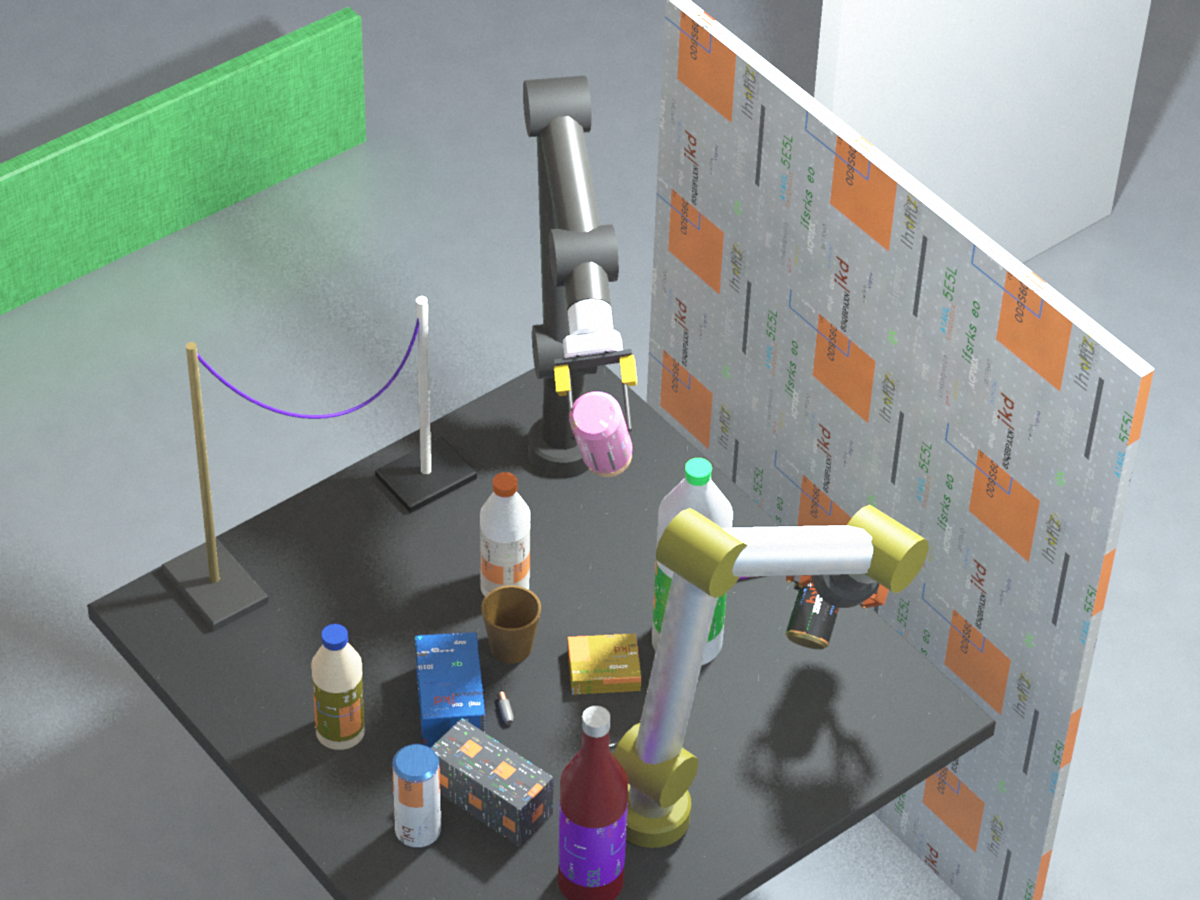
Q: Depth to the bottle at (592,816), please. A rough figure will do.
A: 3.5 metres
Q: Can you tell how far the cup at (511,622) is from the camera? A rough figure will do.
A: 3.9 metres
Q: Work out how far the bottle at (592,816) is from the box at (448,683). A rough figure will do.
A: 0.3 metres
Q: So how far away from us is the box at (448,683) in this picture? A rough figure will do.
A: 3.8 metres
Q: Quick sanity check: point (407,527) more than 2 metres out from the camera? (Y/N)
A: Y
